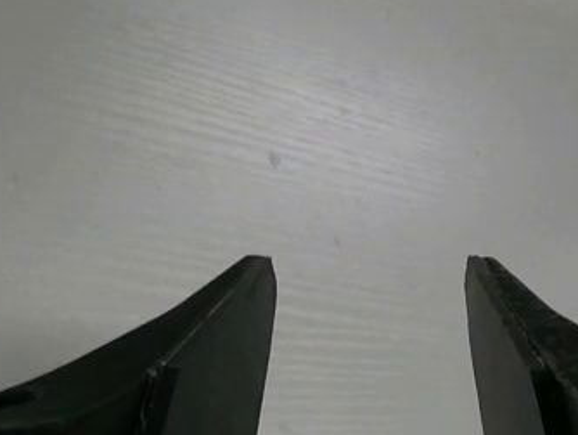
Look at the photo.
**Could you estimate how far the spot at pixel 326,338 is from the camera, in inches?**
Relative to the camera, the spot at pixel 326,338 sits at a depth of 10.7 inches.

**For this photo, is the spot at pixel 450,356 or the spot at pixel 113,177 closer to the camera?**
Measured from the camera, the closer of the spot at pixel 450,356 and the spot at pixel 113,177 is the spot at pixel 113,177.

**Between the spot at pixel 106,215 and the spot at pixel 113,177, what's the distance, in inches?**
The spot at pixel 113,177 lies at a distance from the spot at pixel 106,215 of about 0.5 inches.

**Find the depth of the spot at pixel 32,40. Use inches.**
The spot at pixel 32,40 has a depth from the camera of 9.4 inches.

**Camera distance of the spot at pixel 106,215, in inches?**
From where the picture was taken, the spot at pixel 106,215 is about 9.7 inches away.

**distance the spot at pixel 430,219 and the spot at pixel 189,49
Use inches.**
Straight-line distance, the spot at pixel 430,219 to the spot at pixel 189,49: 4.7 inches.

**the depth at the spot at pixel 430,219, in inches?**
The spot at pixel 430,219 is at a depth of 11.4 inches.

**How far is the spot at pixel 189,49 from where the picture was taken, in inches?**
Relative to the camera, the spot at pixel 189,49 sits at a depth of 10.1 inches.

